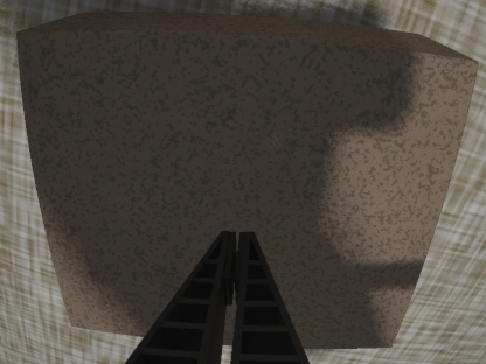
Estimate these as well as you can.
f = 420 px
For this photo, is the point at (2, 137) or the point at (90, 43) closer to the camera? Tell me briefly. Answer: It's the point at (90, 43).
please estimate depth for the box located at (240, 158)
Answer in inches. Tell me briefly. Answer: Approximately 5.2 inches.
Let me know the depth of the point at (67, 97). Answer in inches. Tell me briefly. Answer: Close to 4.9 inches.
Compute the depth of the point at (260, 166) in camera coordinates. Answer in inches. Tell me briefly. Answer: The point at (260, 166) sits about 5.2 inches away.
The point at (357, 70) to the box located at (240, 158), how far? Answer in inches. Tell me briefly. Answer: Close to 1.8 inches.
